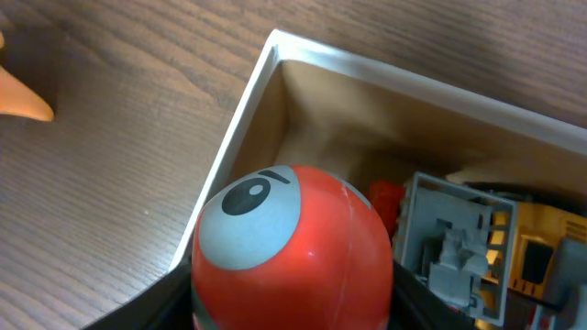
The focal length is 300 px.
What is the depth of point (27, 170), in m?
0.201
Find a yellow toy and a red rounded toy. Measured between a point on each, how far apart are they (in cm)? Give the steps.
Yellow toy: at (21, 102), depth ≈ 17.9 cm
Red rounded toy: at (292, 261), depth ≈ 6.4 cm
Difference in the image plane ≈ 17.3 cm
Depth difference = 17.9 − 6.4 = 11.5 cm
Straight-line distance = √(difference in the image plane² + depth difference²) = √(17.3² + 11.5²) = 20.8 cm
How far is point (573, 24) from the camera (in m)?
0.197
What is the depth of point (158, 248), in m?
0.190
